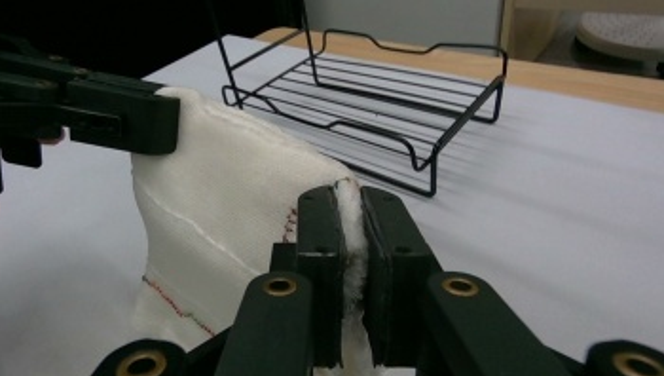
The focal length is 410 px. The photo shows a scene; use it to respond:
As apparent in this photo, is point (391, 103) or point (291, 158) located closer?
point (291, 158)

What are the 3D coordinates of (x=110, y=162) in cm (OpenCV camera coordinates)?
(-21.9, -2.5, 39.5)

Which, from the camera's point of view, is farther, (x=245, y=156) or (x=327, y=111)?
(x=327, y=111)

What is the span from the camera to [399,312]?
0.259 ft

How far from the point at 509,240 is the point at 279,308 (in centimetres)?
22.6

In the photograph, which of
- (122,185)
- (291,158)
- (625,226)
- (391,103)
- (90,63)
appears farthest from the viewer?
(90,63)

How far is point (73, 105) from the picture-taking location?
0.149m

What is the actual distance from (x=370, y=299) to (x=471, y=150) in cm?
26.7

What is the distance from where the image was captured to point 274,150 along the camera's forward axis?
138 mm

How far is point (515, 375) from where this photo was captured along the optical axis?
51 mm

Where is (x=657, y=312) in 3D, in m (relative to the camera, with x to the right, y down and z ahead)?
(0.159, 0.061, 0.209)

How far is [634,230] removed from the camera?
0.249 metres

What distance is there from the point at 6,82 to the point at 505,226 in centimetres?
26.4

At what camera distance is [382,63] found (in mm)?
479

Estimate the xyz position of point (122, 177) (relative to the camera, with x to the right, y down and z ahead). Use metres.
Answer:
(-0.195, -0.010, 0.372)

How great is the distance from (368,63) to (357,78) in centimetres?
3.9

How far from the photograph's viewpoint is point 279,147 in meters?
0.139

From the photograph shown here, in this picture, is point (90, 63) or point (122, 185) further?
point (90, 63)

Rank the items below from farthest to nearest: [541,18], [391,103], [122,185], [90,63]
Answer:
[541,18] → [90,63] → [391,103] → [122,185]

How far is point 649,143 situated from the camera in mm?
307

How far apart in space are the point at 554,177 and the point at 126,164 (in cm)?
36.7

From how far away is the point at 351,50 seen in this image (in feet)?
1.865

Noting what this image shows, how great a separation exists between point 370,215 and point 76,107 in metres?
0.122
